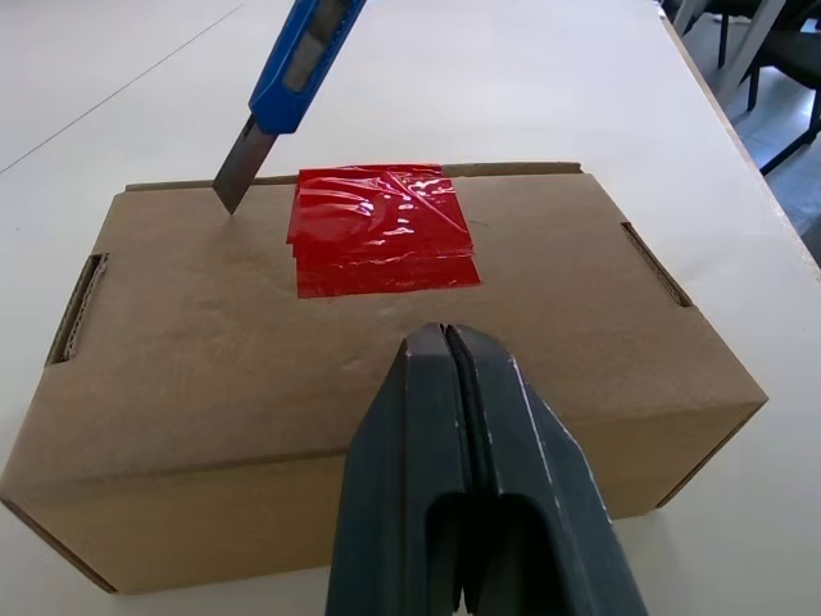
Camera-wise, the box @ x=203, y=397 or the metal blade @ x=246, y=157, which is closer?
The box.
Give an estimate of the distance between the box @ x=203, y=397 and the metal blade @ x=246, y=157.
78 millimeters.
